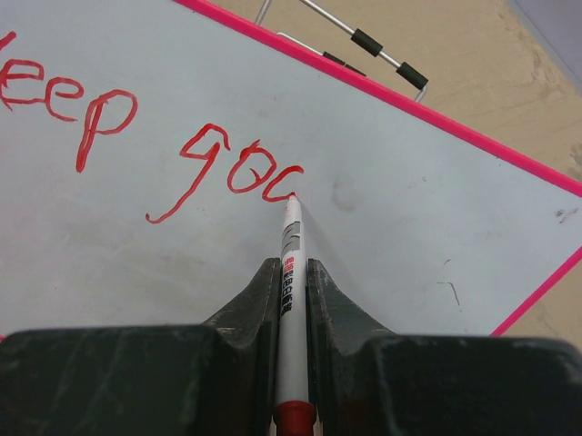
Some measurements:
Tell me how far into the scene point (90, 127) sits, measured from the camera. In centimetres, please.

19.1 cm.

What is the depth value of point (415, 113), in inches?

6.5 in.

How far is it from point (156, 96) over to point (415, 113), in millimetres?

127 mm.

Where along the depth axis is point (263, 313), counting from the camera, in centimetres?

8.9 cm.

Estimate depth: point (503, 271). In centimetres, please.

20.0 cm.

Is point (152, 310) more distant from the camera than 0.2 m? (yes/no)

Yes.

